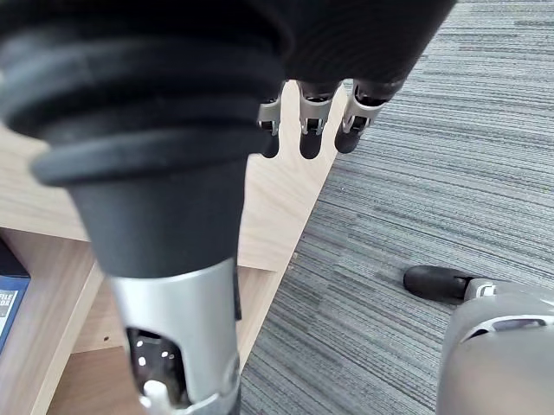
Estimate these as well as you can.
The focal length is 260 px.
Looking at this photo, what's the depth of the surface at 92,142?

5.0cm

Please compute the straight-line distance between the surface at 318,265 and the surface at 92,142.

64.9cm

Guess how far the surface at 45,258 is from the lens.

34.3cm

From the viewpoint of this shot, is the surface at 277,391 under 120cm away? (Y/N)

Y

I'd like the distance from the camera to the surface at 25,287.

34.4cm

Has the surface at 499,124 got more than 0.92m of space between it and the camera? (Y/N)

N

